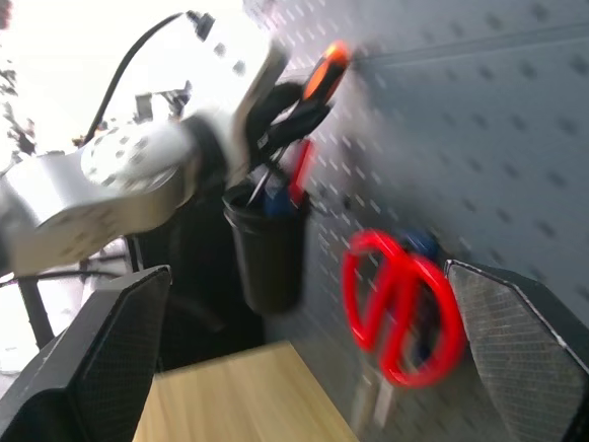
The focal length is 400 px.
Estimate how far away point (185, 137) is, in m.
0.252
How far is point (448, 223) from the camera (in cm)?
25.3
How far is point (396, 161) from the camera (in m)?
0.290
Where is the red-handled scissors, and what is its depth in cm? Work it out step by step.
Pixel: (402, 271)
Endpoints: (380, 232), (424, 386)
Apparent size = sqrt((424 - 380)**2 + (386 - 232)**2) = 160 px
Physical size ~ 10.4 cm
Distance from the camera = focal length * physical size / apparent size = 400 * 10.4 / 160 = 26.0 cm
